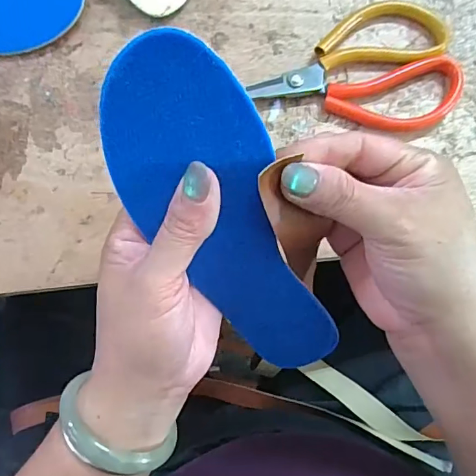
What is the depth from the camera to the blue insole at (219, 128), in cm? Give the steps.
Edge pixels: (158, 27), (277, 366)
True size across the line of sight ≈ 18.5 cm
Size in the image = √((277 − 158)² + (366 − 27)²) = 359 px
Focal length ≈ 460 px
Depth = focal length × true size / size in the image = 460 × 18.5 / 359 = 23.7 cm
